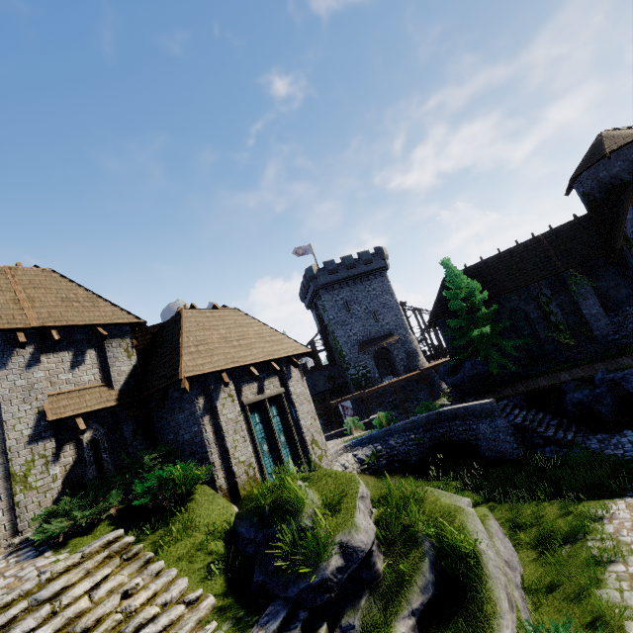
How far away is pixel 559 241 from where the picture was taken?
22.2m

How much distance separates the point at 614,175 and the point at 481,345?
537 inches

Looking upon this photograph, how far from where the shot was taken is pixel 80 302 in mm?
12047

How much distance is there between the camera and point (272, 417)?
13.1 m

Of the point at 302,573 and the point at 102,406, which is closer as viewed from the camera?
the point at 302,573

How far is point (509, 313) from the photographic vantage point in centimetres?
2330

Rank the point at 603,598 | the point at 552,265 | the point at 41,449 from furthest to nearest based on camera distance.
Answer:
1. the point at 552,265
2. the point at 41,449
3. the point at 603,598

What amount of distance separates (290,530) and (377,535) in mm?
1961

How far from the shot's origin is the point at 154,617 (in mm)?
5957

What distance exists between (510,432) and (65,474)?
1811cm

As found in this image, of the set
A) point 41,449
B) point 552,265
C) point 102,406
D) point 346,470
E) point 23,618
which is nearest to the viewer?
point 23,618

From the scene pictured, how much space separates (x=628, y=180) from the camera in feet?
65.0

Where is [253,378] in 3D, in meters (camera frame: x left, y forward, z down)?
(2.44, 12.27, 2.40)

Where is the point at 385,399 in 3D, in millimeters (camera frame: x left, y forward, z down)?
(-8382, 38594, 10071)

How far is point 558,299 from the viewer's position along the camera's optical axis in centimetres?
2169

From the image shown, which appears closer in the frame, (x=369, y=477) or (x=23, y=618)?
(x=23, y=618)

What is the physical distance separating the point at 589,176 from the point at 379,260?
2394cm

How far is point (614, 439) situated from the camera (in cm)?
1346

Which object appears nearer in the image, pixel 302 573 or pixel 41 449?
pixel 302 573

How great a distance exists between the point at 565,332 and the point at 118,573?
25868mm

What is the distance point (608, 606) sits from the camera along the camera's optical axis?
20.6 ft

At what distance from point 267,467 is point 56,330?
868 centimetres

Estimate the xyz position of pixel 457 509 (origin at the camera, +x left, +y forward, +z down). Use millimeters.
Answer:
(-3275, 7355, 4494)
